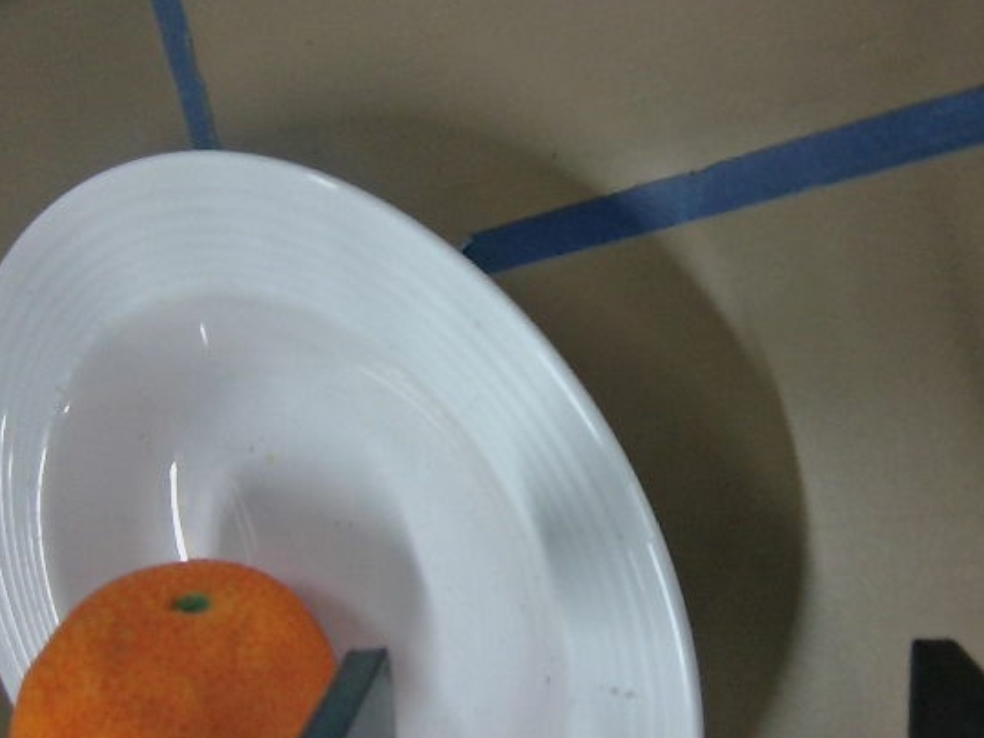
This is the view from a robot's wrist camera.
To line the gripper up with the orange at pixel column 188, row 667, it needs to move 0.097 meters to the left.
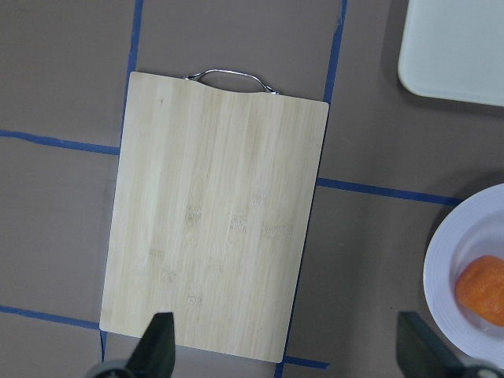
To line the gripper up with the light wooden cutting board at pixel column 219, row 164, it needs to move 0.058 meters to the left.
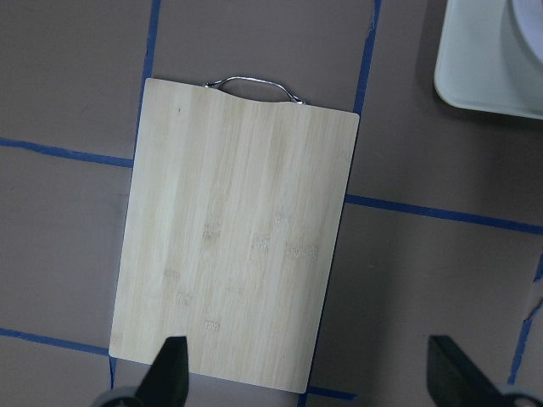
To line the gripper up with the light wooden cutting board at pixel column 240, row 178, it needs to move 0.053 meters to the left.
